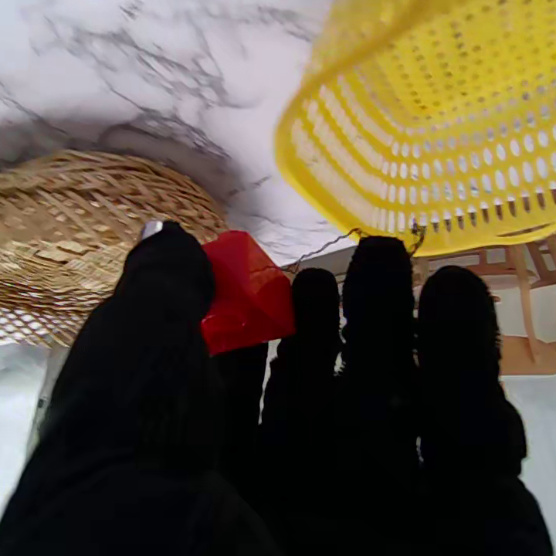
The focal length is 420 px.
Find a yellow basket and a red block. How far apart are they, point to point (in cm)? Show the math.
Yellow basket: at (494, 120), depth ≈ 22.6 cm
Red block: at (247, 319), depth ≈ 11.9 cm
Gap across the image ≈ 16.1 cm
Depth gap = 22.6 - 11.9 = 10.7 cm
Straight-line distance = sqrt(gap across the image^2 + depth gap^2) = sqrt(16.1^2 + 10.7^2) = 19.3 cm
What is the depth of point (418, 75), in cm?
20.5
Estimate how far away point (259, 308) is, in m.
0.117
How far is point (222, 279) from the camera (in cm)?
11.3
